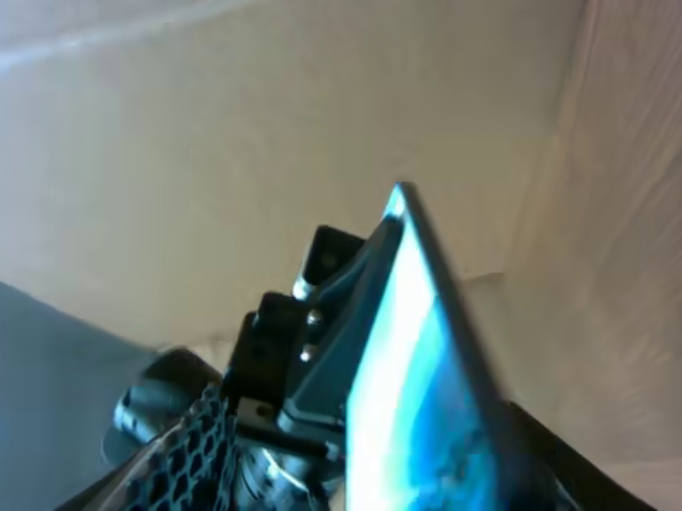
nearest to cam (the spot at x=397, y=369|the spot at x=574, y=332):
The spot at x=397, y=369
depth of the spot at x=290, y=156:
52.6 centimeters
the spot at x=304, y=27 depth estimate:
38.3 centimeters
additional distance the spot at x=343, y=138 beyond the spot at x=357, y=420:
34.3 centimeters
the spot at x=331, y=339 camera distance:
16.7 centimeters
